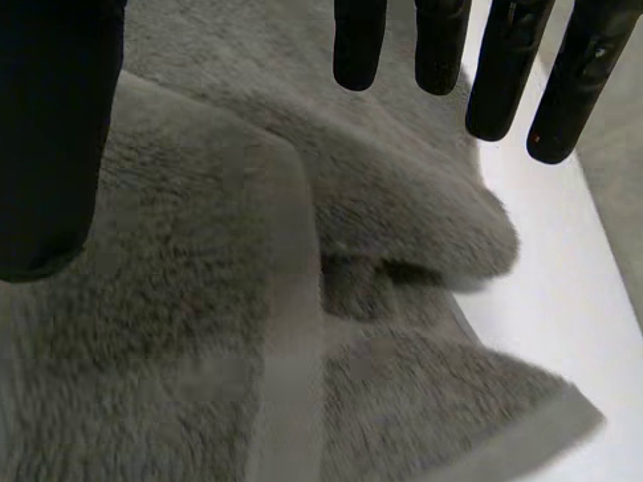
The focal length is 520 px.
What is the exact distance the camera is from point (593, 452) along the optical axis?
1.064 feet

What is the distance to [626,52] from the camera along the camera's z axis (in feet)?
1.751

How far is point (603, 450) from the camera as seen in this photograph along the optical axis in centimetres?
33.5

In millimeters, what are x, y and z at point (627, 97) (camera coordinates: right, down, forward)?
(318, -149, 527)

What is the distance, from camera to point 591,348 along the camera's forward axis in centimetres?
38.5

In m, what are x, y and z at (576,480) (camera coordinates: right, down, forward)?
(0.149, 0.141, 0.296)

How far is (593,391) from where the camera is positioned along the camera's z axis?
359mm

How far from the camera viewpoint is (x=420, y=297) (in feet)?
0.837

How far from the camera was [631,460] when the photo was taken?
1.185 ft

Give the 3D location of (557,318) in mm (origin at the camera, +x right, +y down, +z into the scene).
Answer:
(167, 55, 360)

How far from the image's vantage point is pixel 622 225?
0.516 m

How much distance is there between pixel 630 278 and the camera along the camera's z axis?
504mm

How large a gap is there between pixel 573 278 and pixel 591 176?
0.617 ft

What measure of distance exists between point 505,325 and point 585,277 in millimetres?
172
